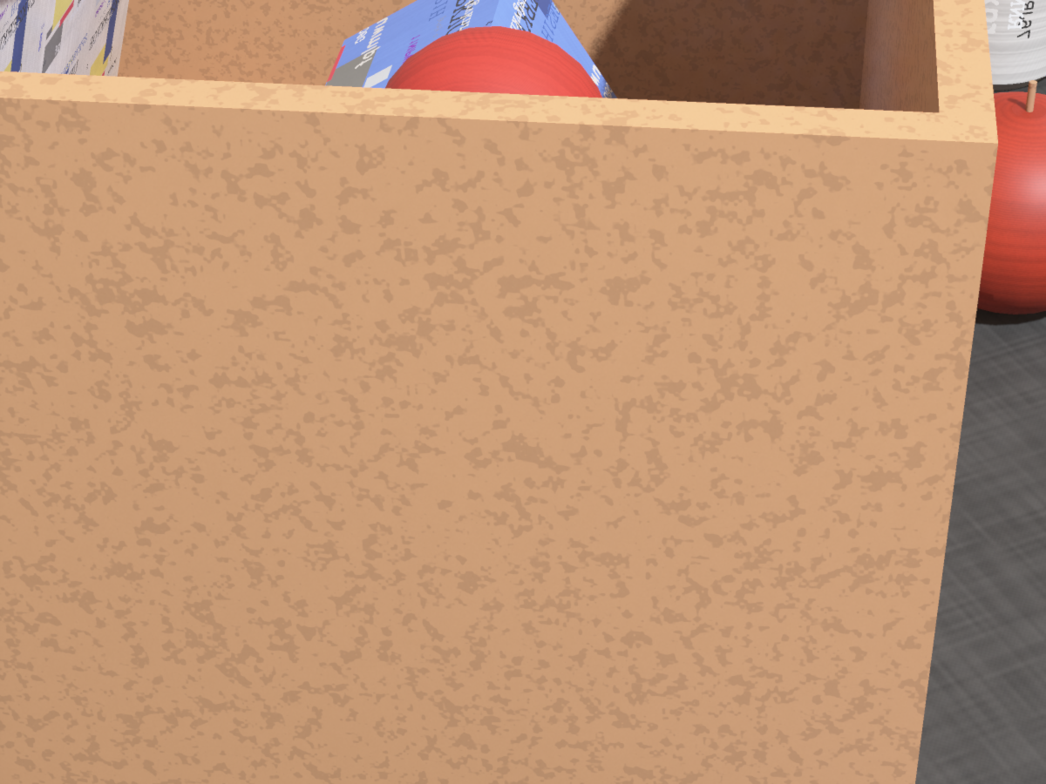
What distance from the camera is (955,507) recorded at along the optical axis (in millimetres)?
628

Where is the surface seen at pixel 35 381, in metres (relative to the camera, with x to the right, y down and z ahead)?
(-0.098, -0.002, 0.427)

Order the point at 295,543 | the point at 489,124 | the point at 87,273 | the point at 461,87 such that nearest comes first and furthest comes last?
the point at 489,124, the point at 87,273, the point at 295,543, the point at 461,87

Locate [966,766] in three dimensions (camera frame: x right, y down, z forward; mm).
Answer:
(114, 97, 546)

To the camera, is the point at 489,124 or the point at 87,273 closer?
the point at 489,124

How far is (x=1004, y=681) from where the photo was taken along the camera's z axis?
570mm

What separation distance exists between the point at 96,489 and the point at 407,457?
0.068 metres

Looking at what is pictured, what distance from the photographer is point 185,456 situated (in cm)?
43.4

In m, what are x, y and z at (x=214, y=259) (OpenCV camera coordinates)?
(-0.059, -0.025, 0.403)

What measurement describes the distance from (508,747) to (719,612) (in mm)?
64

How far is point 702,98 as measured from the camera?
2.656 feet

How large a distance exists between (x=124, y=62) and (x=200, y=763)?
0.414m

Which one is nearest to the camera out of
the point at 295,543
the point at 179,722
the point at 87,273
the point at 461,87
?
the point at 87,273

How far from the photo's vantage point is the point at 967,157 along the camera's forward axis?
0.369m

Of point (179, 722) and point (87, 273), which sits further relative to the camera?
point (179, 722)

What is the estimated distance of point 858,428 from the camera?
407mm

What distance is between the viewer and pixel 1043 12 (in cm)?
80.6

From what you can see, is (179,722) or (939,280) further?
(179,722)

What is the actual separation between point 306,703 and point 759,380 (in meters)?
0.137

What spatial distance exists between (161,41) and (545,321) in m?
0.464

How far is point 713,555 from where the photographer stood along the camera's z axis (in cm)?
43.1

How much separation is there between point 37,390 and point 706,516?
13.8cm

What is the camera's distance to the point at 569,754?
472 mm
